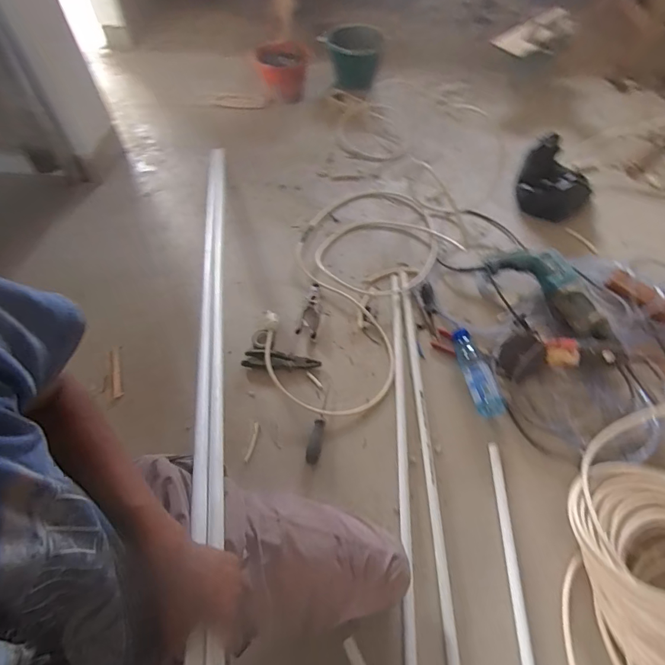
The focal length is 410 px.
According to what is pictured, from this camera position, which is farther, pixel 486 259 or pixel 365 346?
pixel 486 259

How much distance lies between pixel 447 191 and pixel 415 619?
3.931 feet

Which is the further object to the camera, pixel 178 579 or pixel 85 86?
pixel 85 86

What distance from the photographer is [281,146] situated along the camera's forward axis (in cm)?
153.0

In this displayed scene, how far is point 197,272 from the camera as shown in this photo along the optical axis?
1.177 metres

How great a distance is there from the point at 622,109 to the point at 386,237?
1.268 meters

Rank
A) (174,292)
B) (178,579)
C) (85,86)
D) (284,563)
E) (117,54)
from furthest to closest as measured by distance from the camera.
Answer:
(117,54) > (85,86) > (174,292) > (284,563) > (178,579)

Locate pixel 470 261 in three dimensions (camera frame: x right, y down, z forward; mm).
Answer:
(397, -204, 1175)

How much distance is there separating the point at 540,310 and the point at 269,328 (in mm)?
717

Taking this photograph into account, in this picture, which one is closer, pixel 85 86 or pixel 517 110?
pixel 85 86

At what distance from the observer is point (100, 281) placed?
1.121m

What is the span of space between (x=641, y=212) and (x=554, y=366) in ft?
2.509

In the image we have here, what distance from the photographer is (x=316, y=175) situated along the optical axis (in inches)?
55.48

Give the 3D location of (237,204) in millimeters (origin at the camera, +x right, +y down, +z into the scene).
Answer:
(-295, -398, 1266)

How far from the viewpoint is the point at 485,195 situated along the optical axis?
132.3 cm

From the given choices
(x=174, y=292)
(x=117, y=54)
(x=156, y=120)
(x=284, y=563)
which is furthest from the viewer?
(x=117, y=54)

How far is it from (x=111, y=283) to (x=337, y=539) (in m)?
0.915

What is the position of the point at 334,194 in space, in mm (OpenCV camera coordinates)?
(7, -460, 1357)

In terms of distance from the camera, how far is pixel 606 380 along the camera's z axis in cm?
93.5

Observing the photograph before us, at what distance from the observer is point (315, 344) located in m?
1.021

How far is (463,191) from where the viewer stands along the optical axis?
1355 millimetres

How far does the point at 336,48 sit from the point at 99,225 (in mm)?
1148

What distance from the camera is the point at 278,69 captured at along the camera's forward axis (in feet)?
5.046
